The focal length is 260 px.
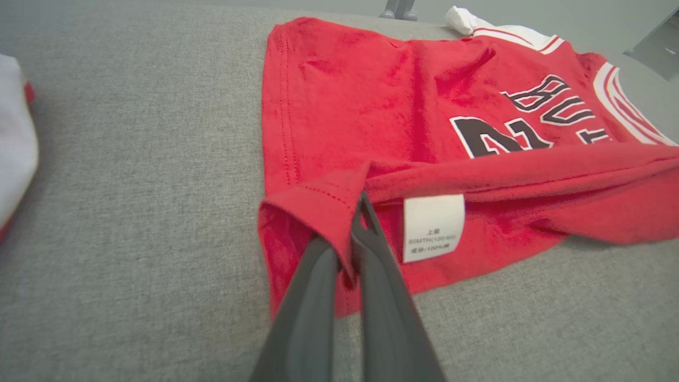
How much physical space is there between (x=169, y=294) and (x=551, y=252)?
0.679 ft

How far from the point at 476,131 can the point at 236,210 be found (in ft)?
0.564

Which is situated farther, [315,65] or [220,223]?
[315,65]

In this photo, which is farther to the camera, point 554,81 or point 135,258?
point 554,81

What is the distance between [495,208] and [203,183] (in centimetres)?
16.2

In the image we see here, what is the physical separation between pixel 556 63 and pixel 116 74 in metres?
0.393

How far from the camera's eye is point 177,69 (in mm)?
175

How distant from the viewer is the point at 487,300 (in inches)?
5.17

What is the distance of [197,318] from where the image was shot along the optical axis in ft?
0.344

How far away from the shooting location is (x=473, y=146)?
180mm

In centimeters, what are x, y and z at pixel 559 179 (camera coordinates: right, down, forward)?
(12.1, -0.2, 13.9)

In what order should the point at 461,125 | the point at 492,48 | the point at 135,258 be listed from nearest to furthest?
the point at 135,258 < the point at 461,125 < the point at 492,48

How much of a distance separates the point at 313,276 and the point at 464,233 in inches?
4.14

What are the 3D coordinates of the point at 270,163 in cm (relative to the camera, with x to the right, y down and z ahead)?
(-3.8, -1.1, 14.4)

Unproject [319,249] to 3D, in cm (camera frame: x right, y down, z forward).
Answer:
(-0.6, 1.9, 7.4)

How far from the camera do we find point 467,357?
0.117 meters

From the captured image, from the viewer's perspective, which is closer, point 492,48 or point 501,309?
point 501,309

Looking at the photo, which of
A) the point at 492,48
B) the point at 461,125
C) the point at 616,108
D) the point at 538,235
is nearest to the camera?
the point at 538,235

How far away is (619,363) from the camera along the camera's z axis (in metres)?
0.129

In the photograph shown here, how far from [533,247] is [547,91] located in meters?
0.158

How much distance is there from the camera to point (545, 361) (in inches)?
4.83

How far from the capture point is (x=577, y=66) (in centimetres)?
27.6

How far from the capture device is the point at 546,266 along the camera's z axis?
148 mm
